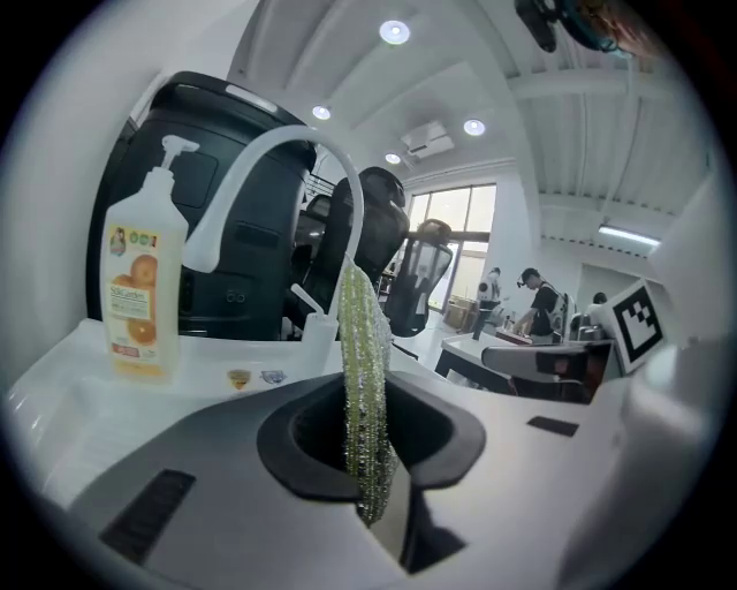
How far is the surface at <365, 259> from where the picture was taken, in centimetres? It's roughly 81.0 centimetres from the lens.
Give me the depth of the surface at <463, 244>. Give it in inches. Looks like 187.2 inches.
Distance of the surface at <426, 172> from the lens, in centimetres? It's 500.1 centimetres away.
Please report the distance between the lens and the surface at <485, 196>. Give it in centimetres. Estimated at 424.7 centimetres.
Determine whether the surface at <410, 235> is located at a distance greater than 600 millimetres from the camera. Yes.
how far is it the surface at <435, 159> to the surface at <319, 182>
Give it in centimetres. It comes to 387.9 centimetres.
